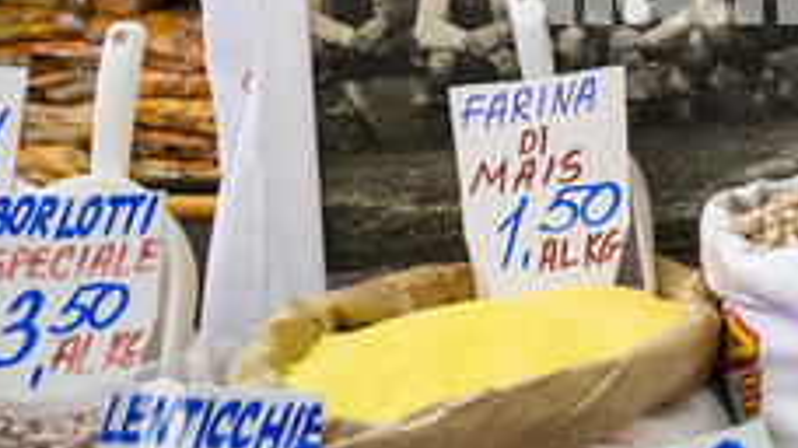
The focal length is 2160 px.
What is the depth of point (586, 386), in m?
1.242
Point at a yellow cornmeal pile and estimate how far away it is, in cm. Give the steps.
Position in the image: (474, 348)
Endpoints: (292, 386), (677, 306)
Span in pixels = sqrt((677 - 292)^2 + (386 - 306)^2) = 393 px
True span: about 24.1 cm
Distance = focal length * true span / span in pixels = 2160 * 24.1 / 393 = 132.5 cm
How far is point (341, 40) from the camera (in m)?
1.769
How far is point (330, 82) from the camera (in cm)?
176.8
